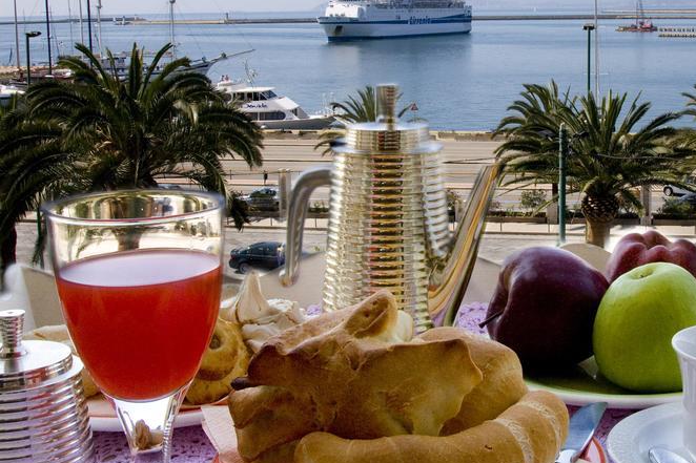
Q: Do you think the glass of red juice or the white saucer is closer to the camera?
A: glass of red juice
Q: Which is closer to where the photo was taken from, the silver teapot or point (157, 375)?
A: point (157, 375)
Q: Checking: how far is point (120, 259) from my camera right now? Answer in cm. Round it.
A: 71
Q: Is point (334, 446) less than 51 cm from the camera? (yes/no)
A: No.
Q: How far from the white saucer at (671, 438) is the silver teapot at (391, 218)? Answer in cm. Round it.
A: 22
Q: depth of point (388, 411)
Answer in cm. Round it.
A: 73
